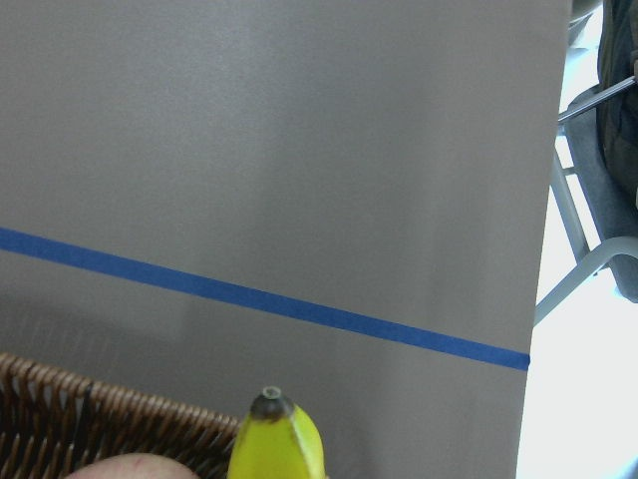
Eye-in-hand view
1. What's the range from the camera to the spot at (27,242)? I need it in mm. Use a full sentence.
From where the picture was taken, the spot at (27,242) is about 224 mm away.
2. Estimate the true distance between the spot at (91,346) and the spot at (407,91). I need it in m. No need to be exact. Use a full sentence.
The spot at (91,346) and the spot at (407,91) are 0.23 m apart.
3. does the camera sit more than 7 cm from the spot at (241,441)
yes
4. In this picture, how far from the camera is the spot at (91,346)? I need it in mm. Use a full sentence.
In camera coordinates, the spot at (91,346) has a depth of 224 mm.
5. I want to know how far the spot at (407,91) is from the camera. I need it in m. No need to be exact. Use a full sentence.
The distance between the lens and the spot at (407,91) is 0.29 m.
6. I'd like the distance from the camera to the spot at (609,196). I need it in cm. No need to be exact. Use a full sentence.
In camera coordinates, the spot at (609,196) has a depth of 82 cm.
